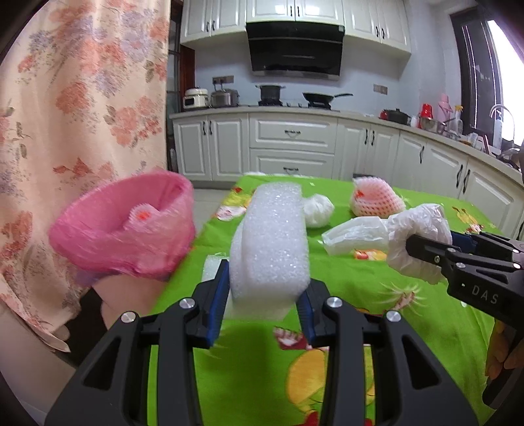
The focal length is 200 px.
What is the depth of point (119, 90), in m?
0.35
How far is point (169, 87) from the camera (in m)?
1.72
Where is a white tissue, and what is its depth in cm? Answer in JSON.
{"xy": [319, 209], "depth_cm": 29.7}
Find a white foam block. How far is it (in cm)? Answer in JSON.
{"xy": [270, 256], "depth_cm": 9.2}
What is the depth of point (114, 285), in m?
0.17
